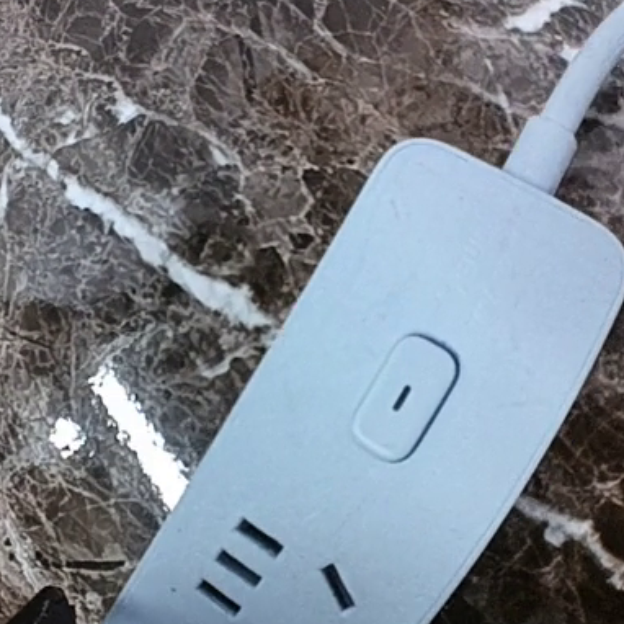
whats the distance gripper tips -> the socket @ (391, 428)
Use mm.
The separation between the fingertips and the socket @ (391, 428) measures 48 millimeters.
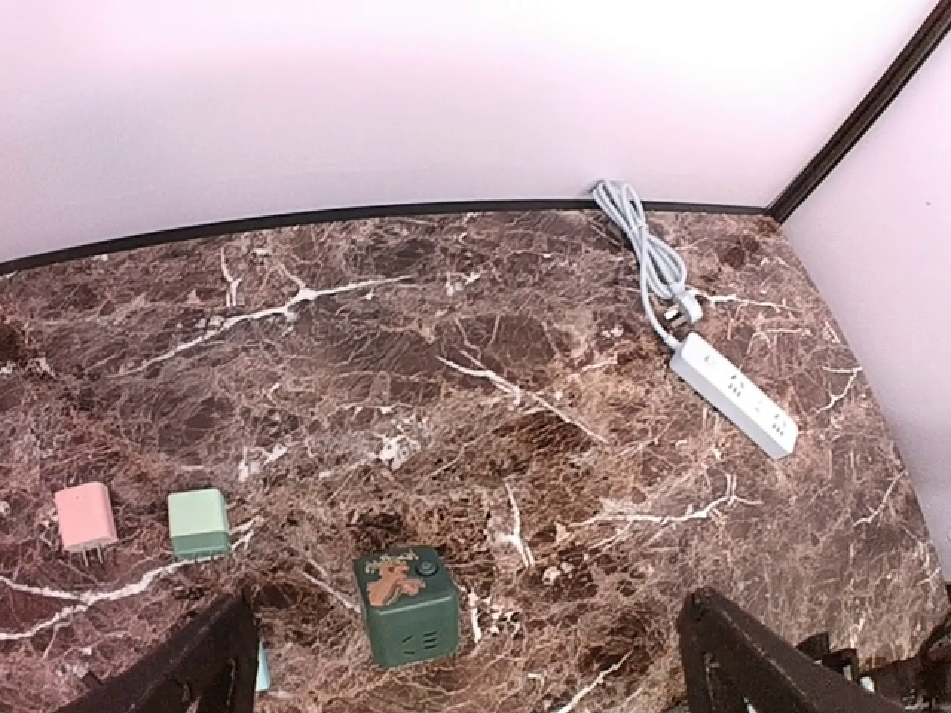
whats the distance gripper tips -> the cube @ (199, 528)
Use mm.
The separation between the fingertips and the cube @ (199, 528) measures 285 millimeters.
